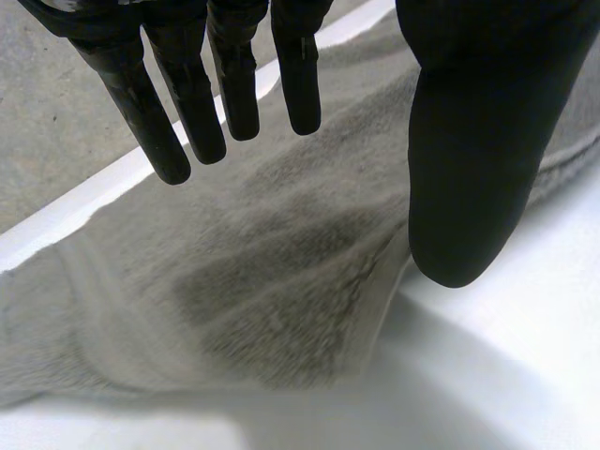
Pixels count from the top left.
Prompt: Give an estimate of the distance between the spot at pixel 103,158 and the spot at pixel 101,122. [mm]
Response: 59mm

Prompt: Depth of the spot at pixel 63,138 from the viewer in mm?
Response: 574mm

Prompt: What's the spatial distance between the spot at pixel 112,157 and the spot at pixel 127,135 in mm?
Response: 46mm

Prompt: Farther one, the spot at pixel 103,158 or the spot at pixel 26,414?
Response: the spot at pixel 103,158

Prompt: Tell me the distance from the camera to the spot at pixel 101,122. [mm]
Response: 596mm

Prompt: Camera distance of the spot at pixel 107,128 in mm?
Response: 603mm

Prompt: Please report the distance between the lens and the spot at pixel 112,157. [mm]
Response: 619mm

